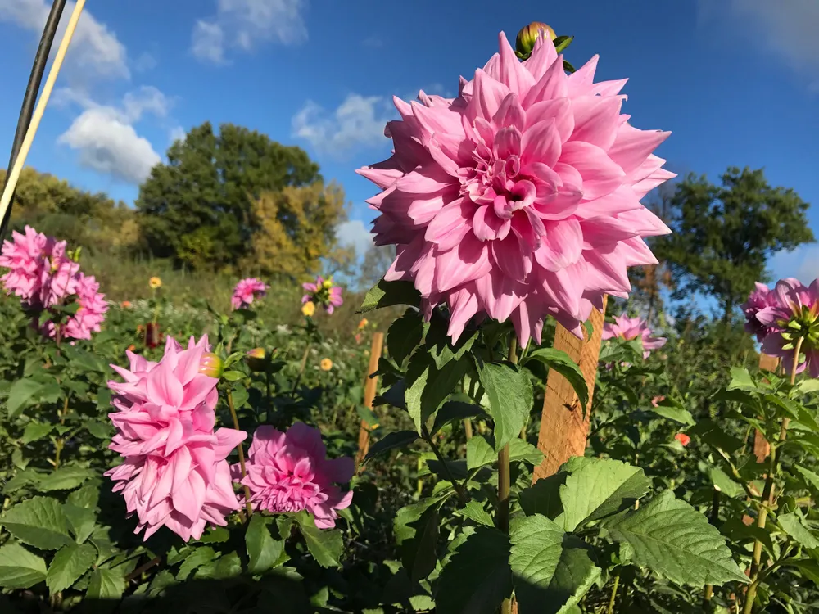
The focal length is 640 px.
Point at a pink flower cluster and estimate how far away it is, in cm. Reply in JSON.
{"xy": [518, 195], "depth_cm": 39.9}
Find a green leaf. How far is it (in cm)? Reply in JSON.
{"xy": [675, 543], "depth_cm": 41.8}
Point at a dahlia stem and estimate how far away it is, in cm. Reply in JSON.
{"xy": [241, 455], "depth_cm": 64.4}
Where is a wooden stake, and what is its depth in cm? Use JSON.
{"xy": [567, 402], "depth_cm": 63.4}
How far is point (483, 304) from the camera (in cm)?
39.6
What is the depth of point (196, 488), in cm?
56.4
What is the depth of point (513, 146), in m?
0.391
